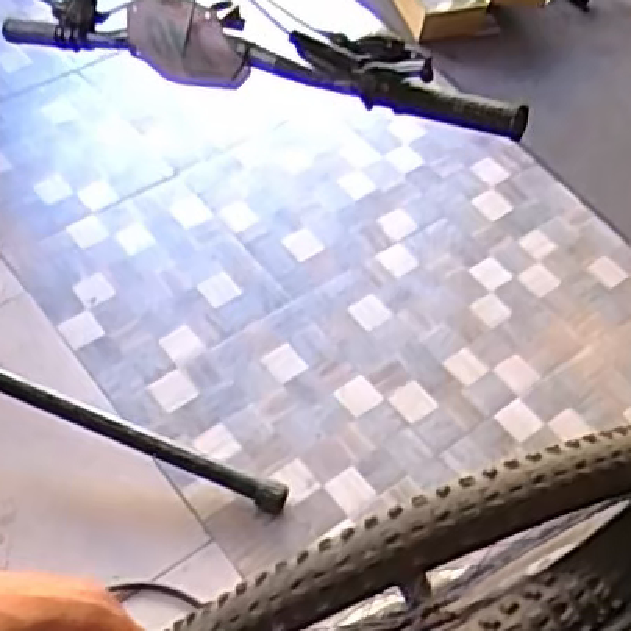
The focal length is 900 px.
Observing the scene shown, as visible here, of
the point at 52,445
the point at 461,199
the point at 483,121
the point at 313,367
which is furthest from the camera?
the point at 461,199

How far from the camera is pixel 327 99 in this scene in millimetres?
1800

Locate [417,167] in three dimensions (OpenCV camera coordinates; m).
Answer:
(0.214, -0.310, 1.927)

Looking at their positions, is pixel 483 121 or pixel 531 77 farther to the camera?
pixel 531 77

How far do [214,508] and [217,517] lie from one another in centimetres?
1.8

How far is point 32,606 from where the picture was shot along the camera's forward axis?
0.310 m

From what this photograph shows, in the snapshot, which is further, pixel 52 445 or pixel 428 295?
pixel 428 295

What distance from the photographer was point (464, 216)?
1.858 metres

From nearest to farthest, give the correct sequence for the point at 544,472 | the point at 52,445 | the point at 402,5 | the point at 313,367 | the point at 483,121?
the point at 544,472 < the point at 483,121 < the point at 52,445 < the point at 313,367 < the point at 402,5

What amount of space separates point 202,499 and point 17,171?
827 millimetres

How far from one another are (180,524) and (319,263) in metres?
0.581

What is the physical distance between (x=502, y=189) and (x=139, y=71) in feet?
2.610

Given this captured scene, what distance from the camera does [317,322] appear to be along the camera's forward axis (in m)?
1.667

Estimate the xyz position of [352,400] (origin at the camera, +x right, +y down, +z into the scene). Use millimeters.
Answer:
(63, 147, 1558)

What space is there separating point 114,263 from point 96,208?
0.160 m

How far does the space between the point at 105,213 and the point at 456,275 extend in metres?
0.693

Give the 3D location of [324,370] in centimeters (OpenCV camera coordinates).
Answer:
(1.5, 10.0, 162.1)

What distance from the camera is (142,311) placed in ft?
5.339

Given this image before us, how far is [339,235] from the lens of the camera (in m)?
1.789

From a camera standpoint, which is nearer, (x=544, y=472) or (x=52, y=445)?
(x=544, y=472)

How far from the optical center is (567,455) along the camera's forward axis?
0.779 meters

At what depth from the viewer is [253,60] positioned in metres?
0.992

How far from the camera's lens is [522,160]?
191.4cm
